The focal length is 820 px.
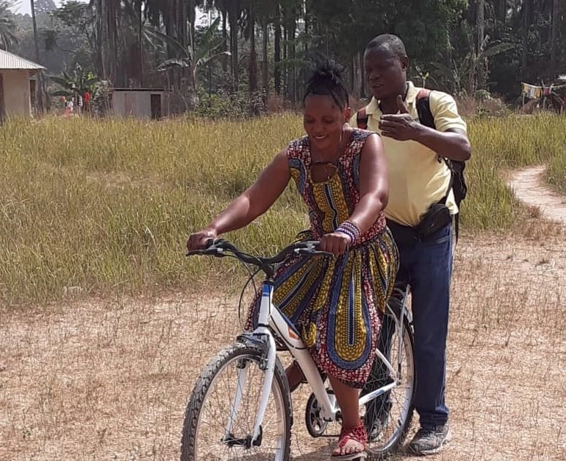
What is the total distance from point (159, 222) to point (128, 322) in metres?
2.28

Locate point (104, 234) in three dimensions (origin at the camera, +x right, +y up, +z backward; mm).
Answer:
(-1669, -38, -7637)

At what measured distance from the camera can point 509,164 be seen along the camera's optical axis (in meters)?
13.1

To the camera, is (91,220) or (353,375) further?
(91,220)

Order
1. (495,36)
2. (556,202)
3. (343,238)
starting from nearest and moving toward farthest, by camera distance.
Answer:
1. (343,238)
2. (556,202)
3. (495,36)

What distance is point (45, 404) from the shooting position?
165 inches

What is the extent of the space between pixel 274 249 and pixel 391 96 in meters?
4.20

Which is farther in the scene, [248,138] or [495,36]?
[495,36]

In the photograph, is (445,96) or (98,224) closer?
(445,96)

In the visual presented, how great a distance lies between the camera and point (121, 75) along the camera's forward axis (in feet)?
136

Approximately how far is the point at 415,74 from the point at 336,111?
30111 mm

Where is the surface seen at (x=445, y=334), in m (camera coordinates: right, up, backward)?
(0.68, -0.44, -3.44)

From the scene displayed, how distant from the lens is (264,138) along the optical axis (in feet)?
45.0

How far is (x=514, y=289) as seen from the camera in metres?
6.43

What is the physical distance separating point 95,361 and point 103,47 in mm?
37738

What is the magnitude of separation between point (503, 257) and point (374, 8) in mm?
24170

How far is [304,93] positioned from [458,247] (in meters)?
5.50

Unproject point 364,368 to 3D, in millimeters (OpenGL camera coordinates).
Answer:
(283, -476, -2828)

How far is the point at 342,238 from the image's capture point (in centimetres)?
253

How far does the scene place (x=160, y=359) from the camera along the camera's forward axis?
15.9ft

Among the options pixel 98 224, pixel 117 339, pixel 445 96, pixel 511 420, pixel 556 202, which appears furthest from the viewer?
pixel 556 202

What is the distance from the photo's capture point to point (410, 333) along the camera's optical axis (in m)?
3.48

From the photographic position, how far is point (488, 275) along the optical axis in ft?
22.5
